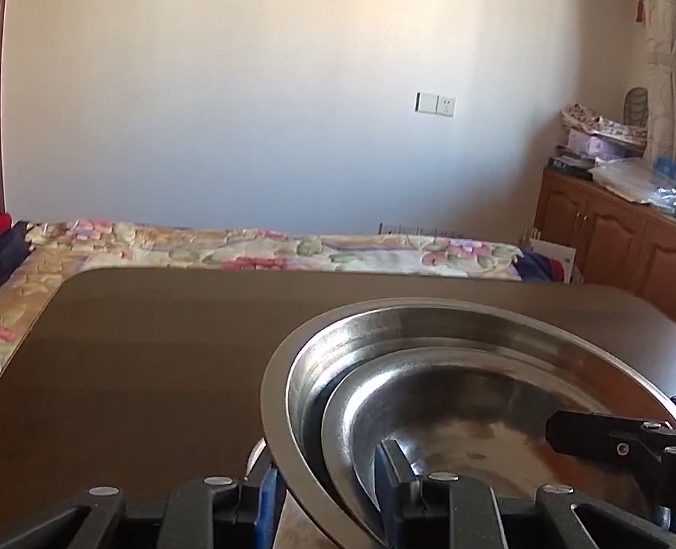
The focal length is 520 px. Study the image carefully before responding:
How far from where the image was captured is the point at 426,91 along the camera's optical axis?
211.9 centimetres

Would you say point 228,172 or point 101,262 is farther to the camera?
point 228,172

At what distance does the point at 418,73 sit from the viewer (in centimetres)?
209.0

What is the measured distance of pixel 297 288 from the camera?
49.8cm

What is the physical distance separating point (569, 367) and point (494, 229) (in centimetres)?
225.9

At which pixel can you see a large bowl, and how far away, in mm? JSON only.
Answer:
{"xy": [442, 333], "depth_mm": 225}

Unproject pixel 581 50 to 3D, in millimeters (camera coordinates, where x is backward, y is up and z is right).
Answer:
(-2116, 1086, 1131)

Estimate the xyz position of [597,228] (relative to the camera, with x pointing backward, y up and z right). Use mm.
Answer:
(-1907, 207, 1030)

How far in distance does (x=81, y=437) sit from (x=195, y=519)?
0.237 metres

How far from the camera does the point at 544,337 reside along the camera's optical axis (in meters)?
0.222

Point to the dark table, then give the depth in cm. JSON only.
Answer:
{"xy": [134, 353], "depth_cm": 36.3}

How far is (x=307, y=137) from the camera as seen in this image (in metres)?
2.126

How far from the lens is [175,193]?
2.120 metres

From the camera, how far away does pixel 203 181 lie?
2120 mm

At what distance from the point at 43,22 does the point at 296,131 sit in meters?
1.216

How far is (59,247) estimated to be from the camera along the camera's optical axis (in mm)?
1182

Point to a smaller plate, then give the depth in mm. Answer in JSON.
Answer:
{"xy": [464, 409], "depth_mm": 213}

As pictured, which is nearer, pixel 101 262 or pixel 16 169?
pixel 101 262

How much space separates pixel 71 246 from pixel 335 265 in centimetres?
68.0

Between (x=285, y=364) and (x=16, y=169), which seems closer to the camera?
(x=285, y=364)
